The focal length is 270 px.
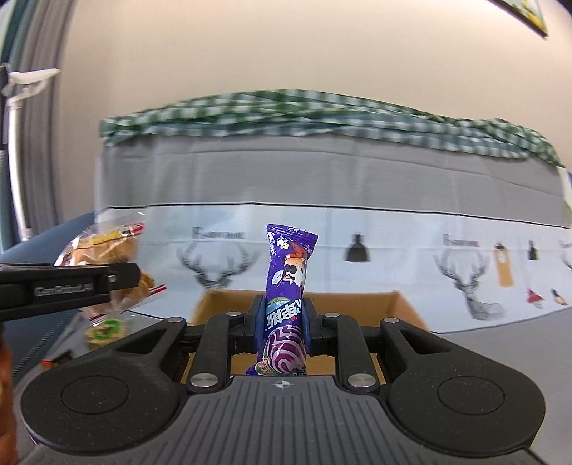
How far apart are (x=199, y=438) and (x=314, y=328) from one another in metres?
0.068

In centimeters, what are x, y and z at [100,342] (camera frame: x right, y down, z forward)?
(-31.1, 17.2, 35.0)

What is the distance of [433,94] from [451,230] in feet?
1.586

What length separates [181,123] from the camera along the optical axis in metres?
0.561

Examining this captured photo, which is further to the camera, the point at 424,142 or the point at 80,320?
the point at 424,142

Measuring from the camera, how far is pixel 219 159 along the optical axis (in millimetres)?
598

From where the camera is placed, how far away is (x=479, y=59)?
640mm

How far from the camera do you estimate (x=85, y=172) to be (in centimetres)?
76.2

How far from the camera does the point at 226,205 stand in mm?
607

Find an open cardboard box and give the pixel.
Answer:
(404, 304)

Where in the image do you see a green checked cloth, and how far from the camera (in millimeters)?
(321, 111), 583 millimeters

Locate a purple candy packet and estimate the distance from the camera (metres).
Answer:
[287,286], 0.139 metres

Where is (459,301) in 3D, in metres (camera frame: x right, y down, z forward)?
(0.421, 0.146, 0.529)

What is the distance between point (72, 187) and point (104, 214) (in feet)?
1.599

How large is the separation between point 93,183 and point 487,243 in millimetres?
1288

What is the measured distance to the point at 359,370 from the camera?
0.061 meters

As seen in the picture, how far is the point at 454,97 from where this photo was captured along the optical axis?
694mm

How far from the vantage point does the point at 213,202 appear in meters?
0.606

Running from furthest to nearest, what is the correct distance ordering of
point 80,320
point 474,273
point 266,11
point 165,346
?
point 266,11, point 474,273, point 80,320, point 165,346

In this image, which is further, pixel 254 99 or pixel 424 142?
pixel 254 99
